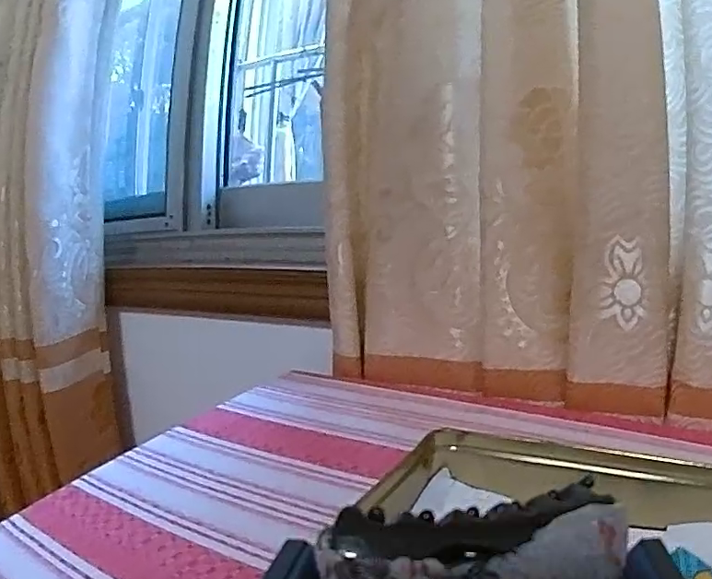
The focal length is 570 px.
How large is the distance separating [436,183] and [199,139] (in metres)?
0.457

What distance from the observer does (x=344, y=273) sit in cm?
57.6

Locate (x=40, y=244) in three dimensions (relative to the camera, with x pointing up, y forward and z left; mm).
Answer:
(82, 697, 441)

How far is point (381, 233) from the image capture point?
0.549 metres

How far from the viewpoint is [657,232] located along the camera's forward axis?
422 millimetres

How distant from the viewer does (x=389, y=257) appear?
0.550 metres

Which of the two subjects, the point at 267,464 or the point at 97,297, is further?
the point at 97,297

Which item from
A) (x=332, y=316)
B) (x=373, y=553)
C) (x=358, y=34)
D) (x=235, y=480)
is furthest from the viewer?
(x=332, y=316)

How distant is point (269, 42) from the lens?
82.2cm

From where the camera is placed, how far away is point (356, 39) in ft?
1.728

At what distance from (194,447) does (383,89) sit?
0.359 m

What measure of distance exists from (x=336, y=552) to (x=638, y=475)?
23.8 centimetres

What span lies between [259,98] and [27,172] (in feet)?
1.186

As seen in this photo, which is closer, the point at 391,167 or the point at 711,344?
the point at 711,344

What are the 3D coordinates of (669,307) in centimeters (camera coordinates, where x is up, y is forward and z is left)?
(-0.7, 43.1, -26.6)

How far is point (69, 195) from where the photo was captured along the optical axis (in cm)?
72.8

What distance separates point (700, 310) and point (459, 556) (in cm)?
41.4

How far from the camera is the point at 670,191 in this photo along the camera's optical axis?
41.7 cm

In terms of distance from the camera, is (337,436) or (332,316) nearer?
(337,436)

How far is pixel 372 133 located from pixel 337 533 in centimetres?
47.9

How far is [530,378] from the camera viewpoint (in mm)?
503

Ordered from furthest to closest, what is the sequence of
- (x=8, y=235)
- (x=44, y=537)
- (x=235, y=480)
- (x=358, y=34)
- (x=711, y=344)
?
(x=8, y=235), (x=358, y=34), (x=711, y=344), (x=235, y=480), (x=44, y=537)

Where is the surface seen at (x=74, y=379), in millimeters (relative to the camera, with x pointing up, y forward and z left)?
(-108, 751, 420)
